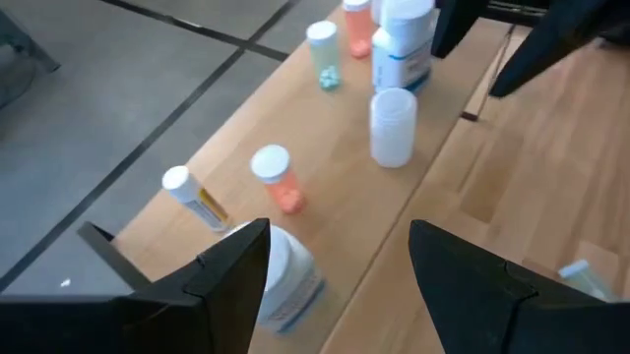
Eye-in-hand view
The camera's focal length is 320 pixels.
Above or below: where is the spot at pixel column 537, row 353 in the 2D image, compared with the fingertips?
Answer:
below
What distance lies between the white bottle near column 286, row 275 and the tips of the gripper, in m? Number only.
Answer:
0.060
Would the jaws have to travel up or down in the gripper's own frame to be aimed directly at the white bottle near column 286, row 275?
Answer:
down
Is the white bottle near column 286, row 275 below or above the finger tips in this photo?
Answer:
below
